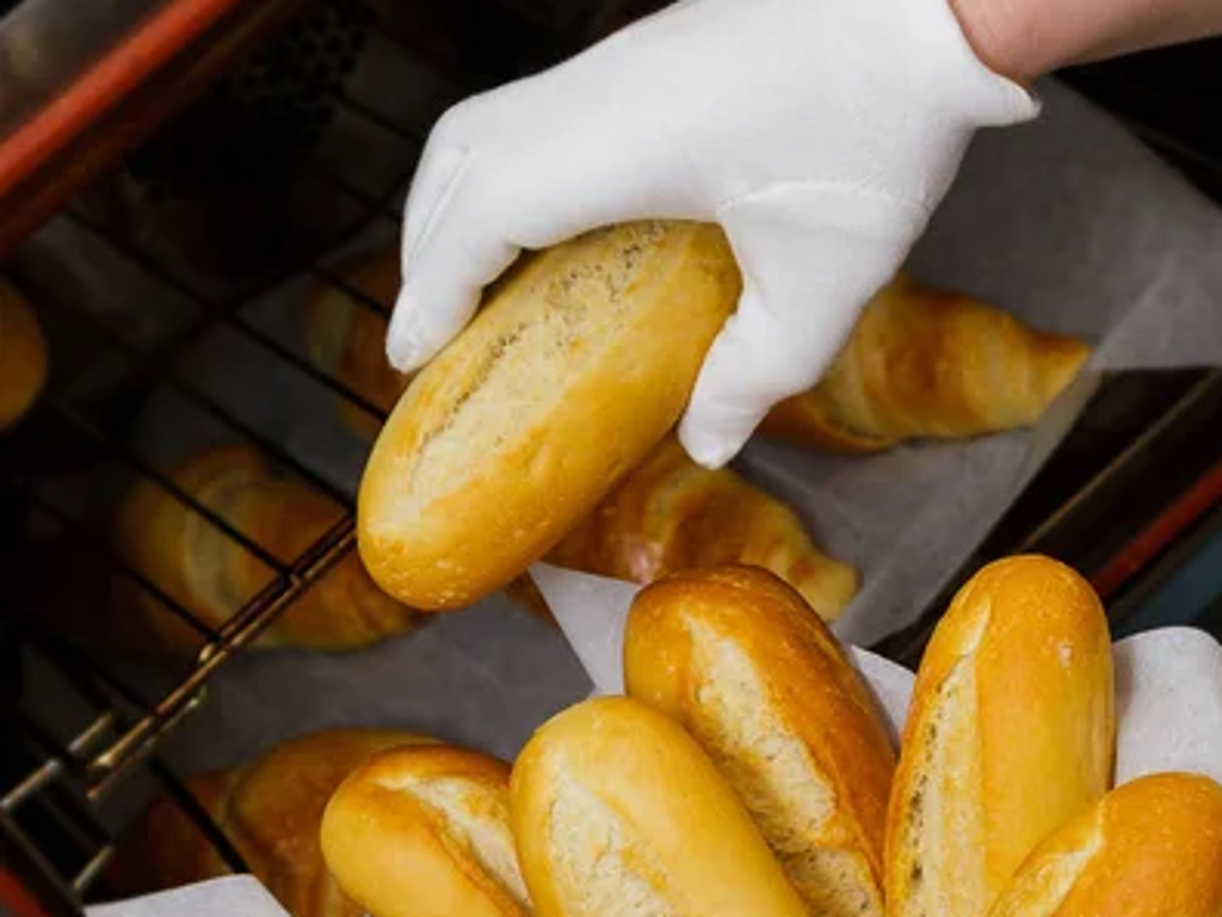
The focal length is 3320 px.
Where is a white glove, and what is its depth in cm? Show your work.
Location: (729, 146)
Edges: (402, 288), (976, 60)
Size in pixels = √((976 - 402)² + (288 - 60)²) = 618 px
Real size ≈ 17.1 cm
Depth = focal length × real size / size in pixels = 3320 × 17.1 / 618 = 91.9 cm
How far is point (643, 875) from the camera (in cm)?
89.1
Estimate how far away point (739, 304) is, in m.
0.956
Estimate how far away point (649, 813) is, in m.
0.890
